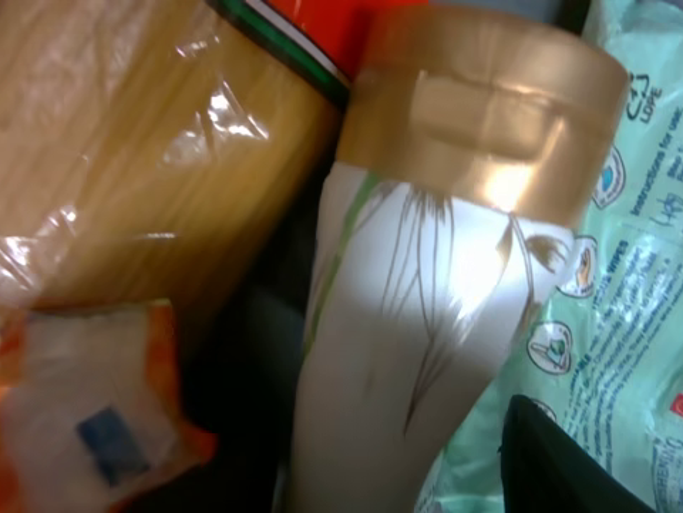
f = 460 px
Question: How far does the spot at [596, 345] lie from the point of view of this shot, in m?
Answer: 0.091

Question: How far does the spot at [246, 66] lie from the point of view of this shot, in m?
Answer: 0.081

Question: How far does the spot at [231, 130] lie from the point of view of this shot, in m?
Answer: 0.083

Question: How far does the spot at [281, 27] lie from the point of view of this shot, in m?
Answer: 0.078

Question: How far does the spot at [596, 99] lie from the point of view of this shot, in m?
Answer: 0.064

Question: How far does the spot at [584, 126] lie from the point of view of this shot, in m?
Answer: 0.064

